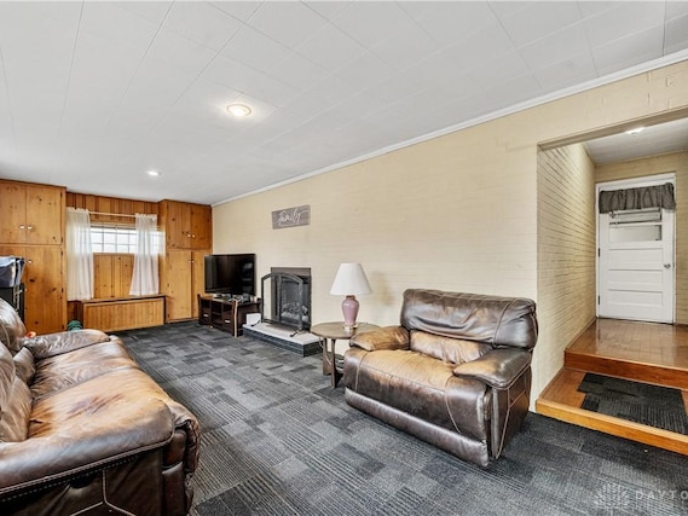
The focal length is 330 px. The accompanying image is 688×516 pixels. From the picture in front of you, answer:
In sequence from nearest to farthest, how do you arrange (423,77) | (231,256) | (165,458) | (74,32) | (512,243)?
(165,458), (74,32), (423,77), (512,243), (231,256)

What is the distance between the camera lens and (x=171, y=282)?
21.5 ft

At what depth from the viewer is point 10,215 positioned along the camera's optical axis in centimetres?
486

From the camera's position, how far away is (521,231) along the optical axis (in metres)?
2.74

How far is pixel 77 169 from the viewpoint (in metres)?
4.41

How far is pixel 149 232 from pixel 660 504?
291 inches

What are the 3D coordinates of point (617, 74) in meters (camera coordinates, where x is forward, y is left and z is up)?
(2.28, -1.86, 1.25)

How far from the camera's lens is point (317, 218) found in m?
4.63

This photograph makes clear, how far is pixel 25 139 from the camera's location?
332cm

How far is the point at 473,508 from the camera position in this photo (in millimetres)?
1662

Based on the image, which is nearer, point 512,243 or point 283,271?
point 512,243

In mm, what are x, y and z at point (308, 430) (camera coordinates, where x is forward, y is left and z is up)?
(2392, 256, -1249)

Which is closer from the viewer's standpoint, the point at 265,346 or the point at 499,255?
the point at 499,255

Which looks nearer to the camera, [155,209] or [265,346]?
[265,346]

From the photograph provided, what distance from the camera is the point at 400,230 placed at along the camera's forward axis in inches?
142

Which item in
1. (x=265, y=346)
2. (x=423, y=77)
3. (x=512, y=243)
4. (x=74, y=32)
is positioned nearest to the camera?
(x=74, y=32)

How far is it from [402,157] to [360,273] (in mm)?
1347

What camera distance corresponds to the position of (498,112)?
2830 millimetres

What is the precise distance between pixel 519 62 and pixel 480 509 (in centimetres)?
260

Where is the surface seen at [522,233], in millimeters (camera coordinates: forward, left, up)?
(2730, -1463, 198)

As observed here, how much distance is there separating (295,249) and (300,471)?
3404mm

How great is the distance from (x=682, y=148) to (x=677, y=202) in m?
0.74

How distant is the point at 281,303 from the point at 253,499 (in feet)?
11.9
